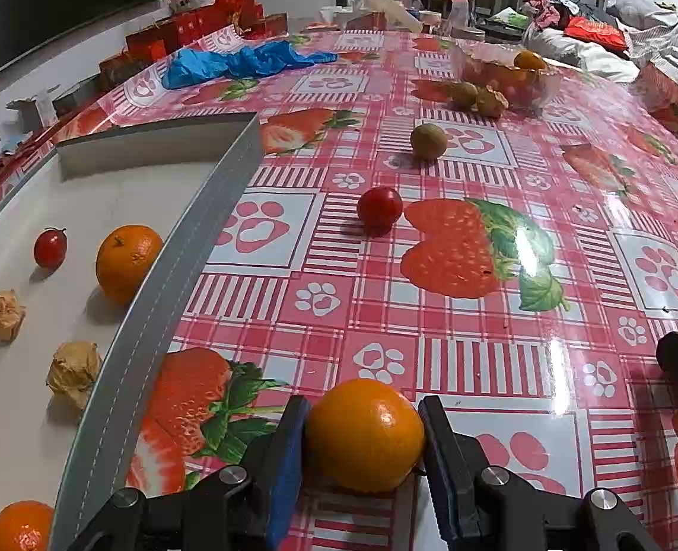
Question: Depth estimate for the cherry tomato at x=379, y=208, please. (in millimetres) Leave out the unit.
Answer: 180

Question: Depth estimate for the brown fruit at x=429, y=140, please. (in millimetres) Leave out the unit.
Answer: 225

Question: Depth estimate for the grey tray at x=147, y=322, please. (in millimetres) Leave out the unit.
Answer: 128

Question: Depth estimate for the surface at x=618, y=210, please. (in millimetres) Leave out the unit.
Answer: 204

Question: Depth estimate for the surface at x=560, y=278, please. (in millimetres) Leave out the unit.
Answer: 163

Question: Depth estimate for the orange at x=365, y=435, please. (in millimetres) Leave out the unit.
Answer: 91

